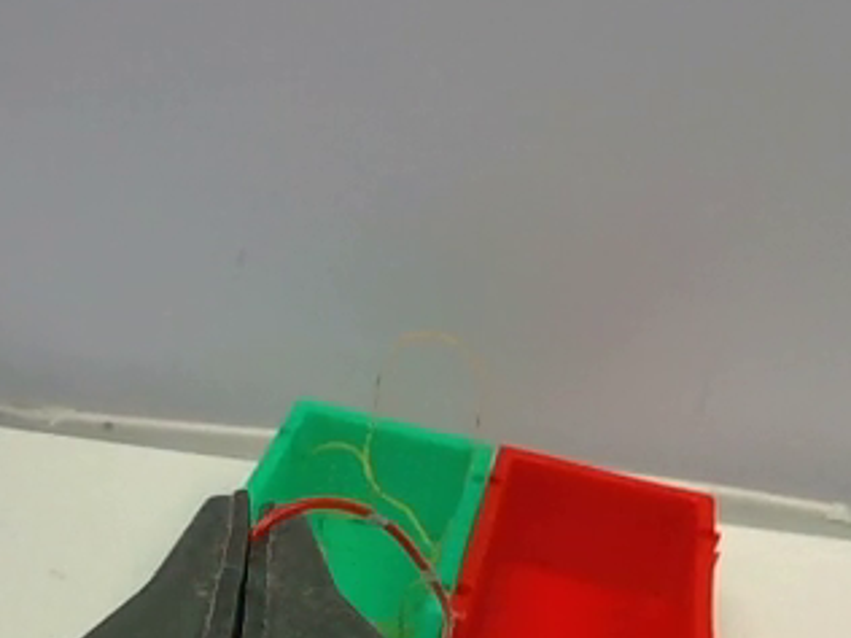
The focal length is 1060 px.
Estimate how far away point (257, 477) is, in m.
0.565
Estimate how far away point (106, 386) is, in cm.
74.6
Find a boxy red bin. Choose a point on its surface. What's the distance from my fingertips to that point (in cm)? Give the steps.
Where the fingertips would meet: at (256, 520), depth: about 14.9 cm
Boxy red bin: at (580, 598), depth: about 60.1 cm
Ahead = object depth - fingertip depth = 60.1 - 14.9 = 45.2 cm
Right of the fingertips: about 16.7 cm
Down from the fingertips: about 9.4 cm
Total distance = sqrt(ahead^2 + right^2 + down^2) = sqrt(45.2^2 + 16.7^2 + 9.4^2) = 49.1 cm
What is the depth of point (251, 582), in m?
0.110
